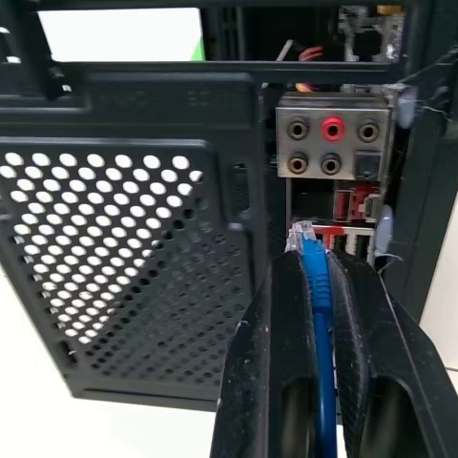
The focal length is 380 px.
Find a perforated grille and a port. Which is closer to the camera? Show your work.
Perforated grille: pixel (136, 267), depth ≈ 16.1 cm
Port: pixel (333, 129), depth ≈ 12.3 cm
Depths: 12.3 < 16.1
Closer to the camera: port
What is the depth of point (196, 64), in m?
0.116
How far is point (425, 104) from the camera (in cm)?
11.5
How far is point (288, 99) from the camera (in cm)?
12.0
